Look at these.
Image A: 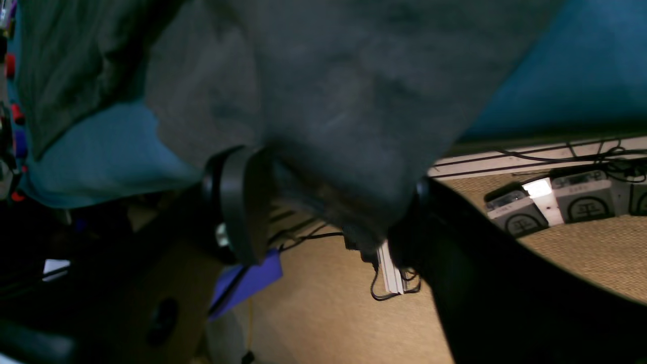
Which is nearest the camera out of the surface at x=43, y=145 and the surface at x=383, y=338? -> That's the surface at x=43, y=145.
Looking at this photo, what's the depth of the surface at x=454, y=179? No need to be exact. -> That's 753 mm.
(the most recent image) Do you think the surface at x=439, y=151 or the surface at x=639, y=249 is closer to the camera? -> It's the surface at x=439, y=151.
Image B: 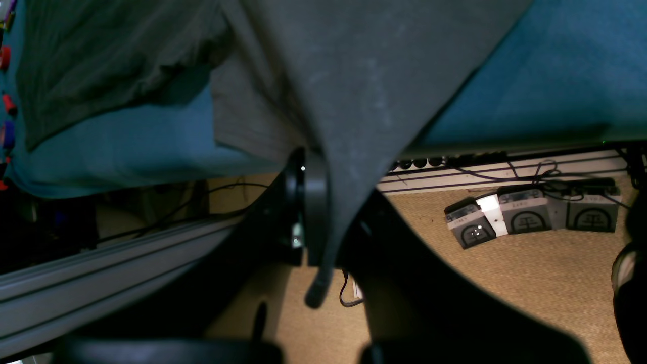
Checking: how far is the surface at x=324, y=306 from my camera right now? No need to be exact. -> Roughly 1051 mm.
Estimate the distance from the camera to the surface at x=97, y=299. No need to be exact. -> The camera is 266 mm from the surface at x=97, y=299.
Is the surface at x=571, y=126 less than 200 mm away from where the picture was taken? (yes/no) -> Yes.
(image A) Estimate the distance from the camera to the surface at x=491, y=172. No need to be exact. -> Its depth is about 652 mm.
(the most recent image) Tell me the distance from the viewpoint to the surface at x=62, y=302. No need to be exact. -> The camera is 243 mm from the surface at x=62, y=302.
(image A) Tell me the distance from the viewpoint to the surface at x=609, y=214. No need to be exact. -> It's 570 mm away.
